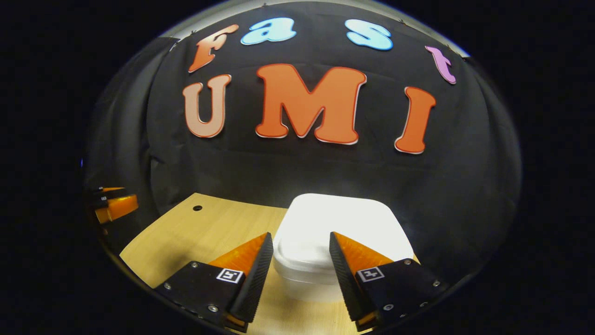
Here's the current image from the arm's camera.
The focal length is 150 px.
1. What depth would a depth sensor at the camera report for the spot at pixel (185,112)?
45.3 cm
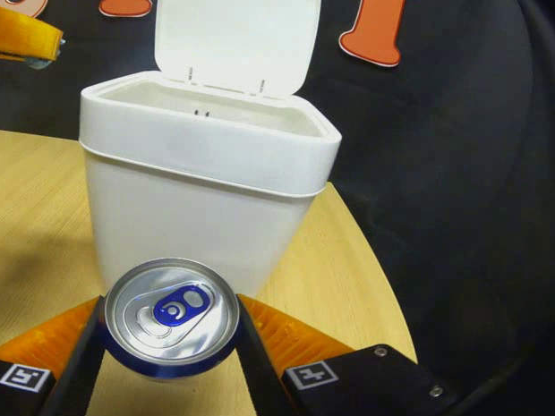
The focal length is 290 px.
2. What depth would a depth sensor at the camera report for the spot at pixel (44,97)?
39.8 cm
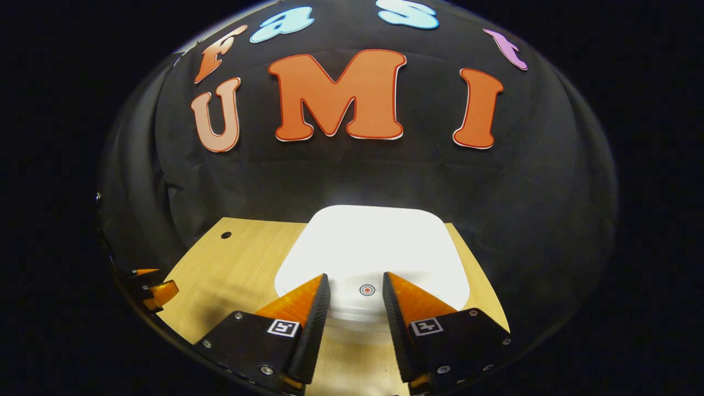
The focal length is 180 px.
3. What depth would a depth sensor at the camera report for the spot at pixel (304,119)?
37.9 cm
